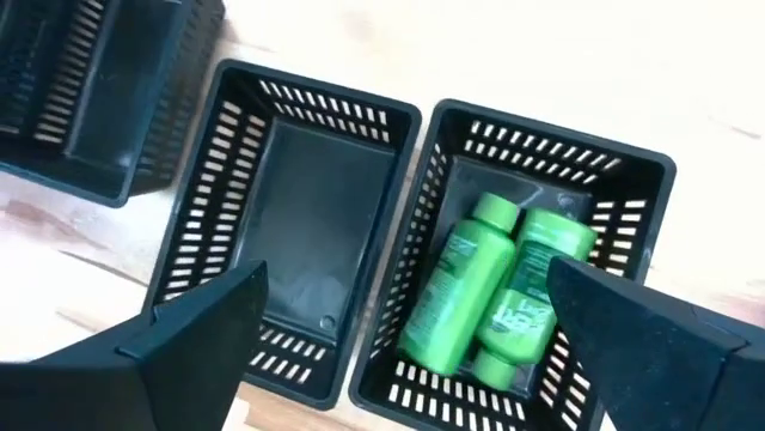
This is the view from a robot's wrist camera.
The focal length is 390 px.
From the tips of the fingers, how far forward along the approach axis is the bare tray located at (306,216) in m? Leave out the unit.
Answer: 0.13
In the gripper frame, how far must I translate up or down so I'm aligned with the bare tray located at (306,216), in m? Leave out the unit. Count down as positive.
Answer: 0.03
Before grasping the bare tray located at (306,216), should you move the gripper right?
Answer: no
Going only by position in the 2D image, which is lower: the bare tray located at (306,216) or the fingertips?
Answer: the fingertips
